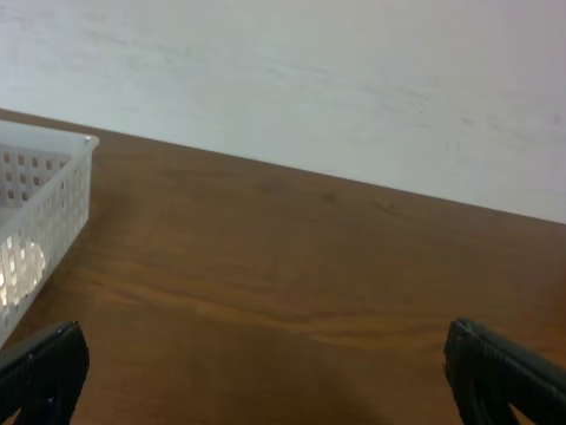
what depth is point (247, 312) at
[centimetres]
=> 33.6 cm
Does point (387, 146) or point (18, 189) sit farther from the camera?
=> point (387, 146)
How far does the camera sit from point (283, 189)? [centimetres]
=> 55.4 cm
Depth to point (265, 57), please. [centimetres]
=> 53.2 cm
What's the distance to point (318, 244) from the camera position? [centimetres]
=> 45.3 cm
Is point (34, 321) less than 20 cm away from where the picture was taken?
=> no
